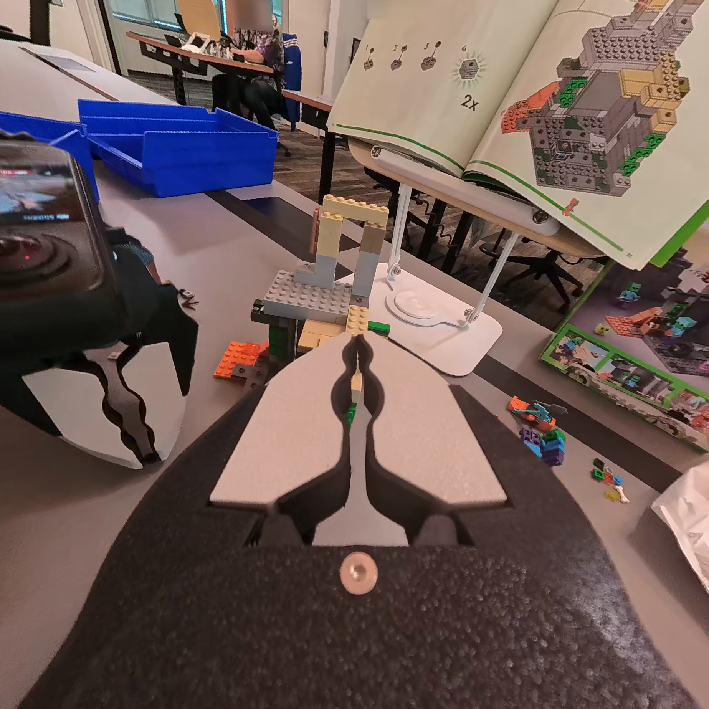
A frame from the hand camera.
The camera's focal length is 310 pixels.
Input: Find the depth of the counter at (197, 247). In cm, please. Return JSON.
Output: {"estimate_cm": 46.2}
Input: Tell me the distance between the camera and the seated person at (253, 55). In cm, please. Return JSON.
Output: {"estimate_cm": 283.0}
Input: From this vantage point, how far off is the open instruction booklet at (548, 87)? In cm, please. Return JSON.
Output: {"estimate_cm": 24.3}
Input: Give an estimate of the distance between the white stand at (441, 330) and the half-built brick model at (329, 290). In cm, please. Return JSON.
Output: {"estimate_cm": 20.6}
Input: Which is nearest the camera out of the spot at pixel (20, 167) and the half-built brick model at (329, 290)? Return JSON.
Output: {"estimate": "spot at pixel (20, 167)"}
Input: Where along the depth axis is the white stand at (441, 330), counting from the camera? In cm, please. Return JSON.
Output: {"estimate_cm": 40.9}
